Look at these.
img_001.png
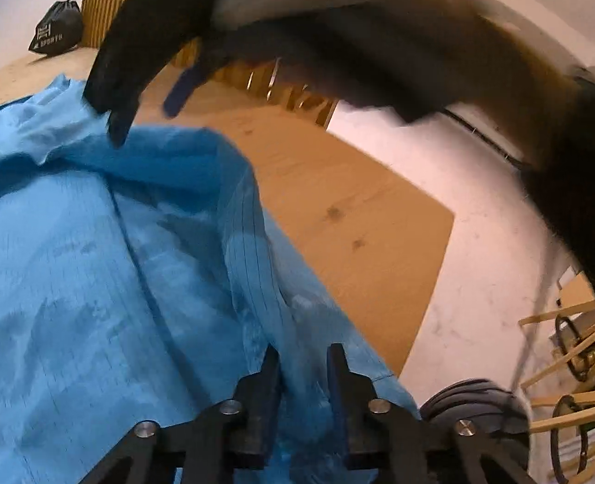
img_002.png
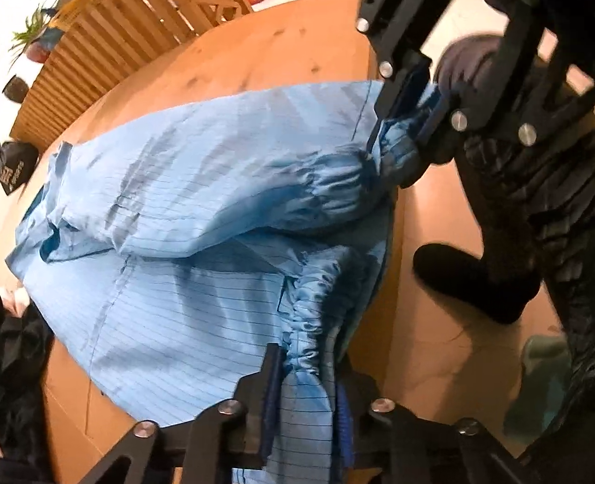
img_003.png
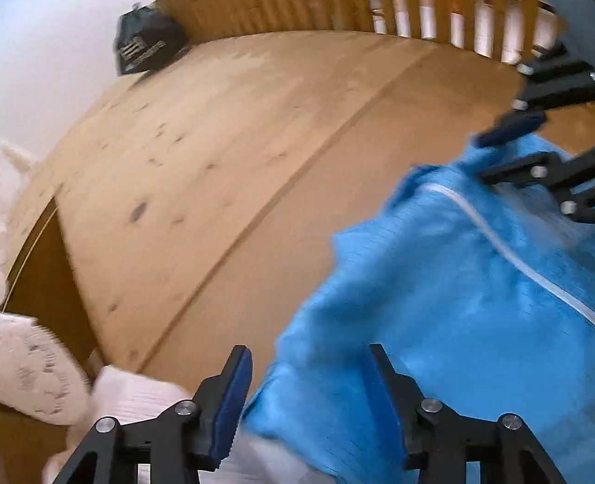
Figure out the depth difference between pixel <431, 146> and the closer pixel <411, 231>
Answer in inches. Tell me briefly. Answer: Pixel <431, 146> sits 4.4 in further back.
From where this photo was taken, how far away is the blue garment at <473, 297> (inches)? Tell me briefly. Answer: It's roughly 5.2 in from the lens.
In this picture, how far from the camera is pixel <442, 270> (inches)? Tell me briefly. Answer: It's 5.5 in away.
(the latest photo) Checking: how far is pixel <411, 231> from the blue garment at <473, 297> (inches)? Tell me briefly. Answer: Roughly 2.1 in.
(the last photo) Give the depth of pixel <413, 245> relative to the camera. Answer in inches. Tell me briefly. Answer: Approximately 5.6 in.
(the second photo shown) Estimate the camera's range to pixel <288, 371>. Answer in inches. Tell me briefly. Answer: Looks like 3.9 in.
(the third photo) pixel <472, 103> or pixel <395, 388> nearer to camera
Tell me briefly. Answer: Pixel <395, 388>, by the look of it.
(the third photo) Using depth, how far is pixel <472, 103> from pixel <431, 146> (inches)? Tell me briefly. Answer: They're about 4.6 in apart.
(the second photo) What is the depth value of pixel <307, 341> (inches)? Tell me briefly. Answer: Depth: 3.9 in.
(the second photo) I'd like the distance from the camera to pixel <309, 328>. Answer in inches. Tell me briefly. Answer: 4.0 in.
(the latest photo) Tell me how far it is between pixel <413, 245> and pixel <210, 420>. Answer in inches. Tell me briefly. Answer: I get 5.0 in.
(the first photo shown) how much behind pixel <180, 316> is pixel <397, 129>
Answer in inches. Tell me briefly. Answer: Something like 82.3 in.
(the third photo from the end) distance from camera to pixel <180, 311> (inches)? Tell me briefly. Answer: I'd say 5.6 in.
